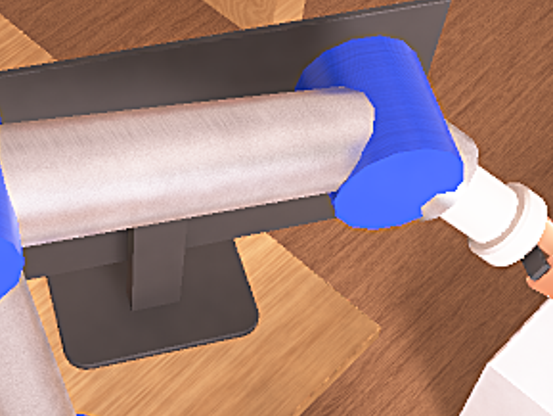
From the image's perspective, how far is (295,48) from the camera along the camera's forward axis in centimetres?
110.5

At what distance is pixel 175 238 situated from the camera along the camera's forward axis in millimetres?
1256

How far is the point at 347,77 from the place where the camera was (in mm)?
932

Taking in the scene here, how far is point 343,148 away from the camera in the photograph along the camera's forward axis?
886 mm

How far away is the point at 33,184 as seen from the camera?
0.722 metres
